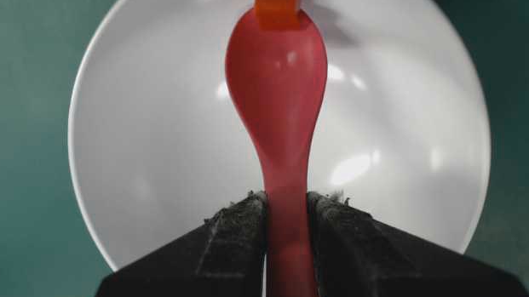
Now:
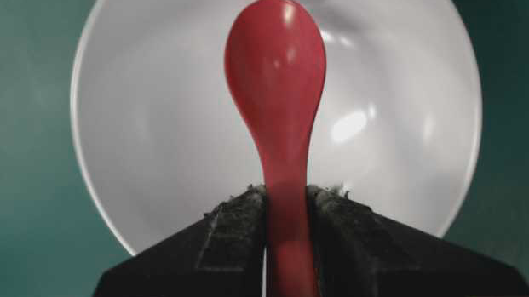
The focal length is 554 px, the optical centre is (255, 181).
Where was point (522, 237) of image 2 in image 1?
[524, 256]
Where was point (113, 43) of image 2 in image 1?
[105, 68]
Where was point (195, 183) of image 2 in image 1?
[193, 201]
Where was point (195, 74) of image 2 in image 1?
[192, 91]
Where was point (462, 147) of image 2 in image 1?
[465, 185]
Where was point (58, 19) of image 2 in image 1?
[50, 26]
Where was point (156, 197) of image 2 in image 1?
[153, 218]
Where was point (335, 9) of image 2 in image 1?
[337, 26]
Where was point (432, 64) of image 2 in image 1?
[436, 94]
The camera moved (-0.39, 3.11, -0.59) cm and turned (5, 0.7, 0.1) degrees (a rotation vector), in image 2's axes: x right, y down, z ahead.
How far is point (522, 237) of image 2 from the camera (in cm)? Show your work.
In image 1: (524, 256)
Lens distortion: small
Without the rotation = (524, 256) rotated by (-5, -0.7, -0.1) degrees = (520, 305)
Parallax in y = 305 - 237 = 68 px
Pixels from centre = 305 - 181 = 124 px
Depth = (focal length · move down - pixels from centre · move ahead) / parallax = (554 · 3.11 - 124 · (-0.59)) / 68 = (1722.94 - (-73.16)) / 68 = 1796.1 / 68 = 26.4 cm
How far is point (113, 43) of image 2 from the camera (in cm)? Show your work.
In image 1: (105, 68)
Lens distortion: small
Without the rotation = (105, 68) rotated by (-5, -0.7, -0.1) degrees = (100, 118)
Parallax in y = 118 - 43 = 75 px
Pixels from centre = 118 - 181 = -63 px
Depth = (focal length · move down - pixels from centre · move ahead) / parallax = (554 · 3.11 - (-63) · (-0.59)) / 75 = (1722.94 - 37.17) / 75 = 1685.77 / 75 = 22.5 cm
